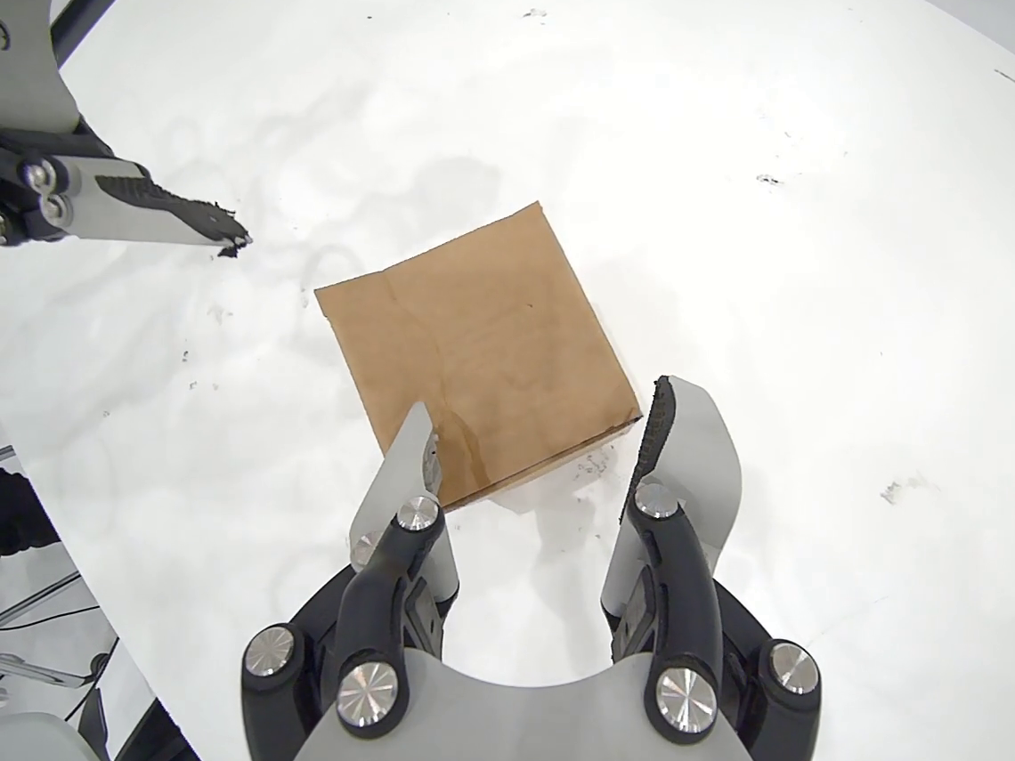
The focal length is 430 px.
Would the carton make it through a 20 cm-wide passage? Answer: yes
How far is the carton from me, looking through this camera? Answer in centimetres. No need to be exact. Answer: 13 cm
